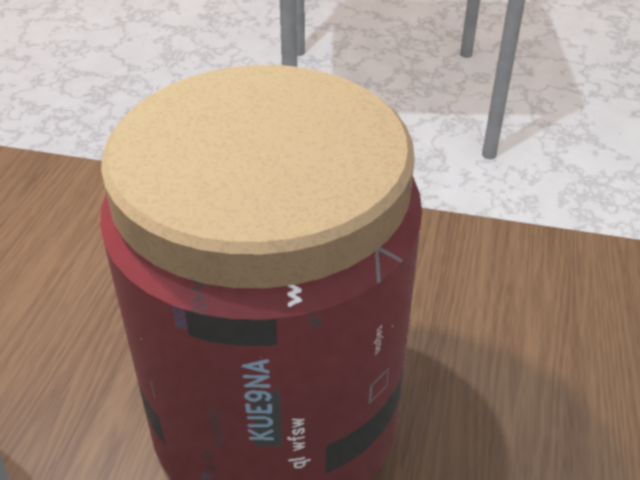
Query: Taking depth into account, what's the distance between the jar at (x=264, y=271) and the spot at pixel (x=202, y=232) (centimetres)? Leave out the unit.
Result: 1.7
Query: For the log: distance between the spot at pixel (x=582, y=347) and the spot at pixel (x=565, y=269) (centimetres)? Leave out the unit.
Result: 4.4
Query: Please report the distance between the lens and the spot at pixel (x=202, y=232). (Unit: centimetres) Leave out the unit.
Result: 18.4
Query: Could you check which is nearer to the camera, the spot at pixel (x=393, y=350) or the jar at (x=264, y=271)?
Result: jar at (x=264, y=271)
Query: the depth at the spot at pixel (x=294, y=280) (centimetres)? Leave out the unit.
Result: 18.9
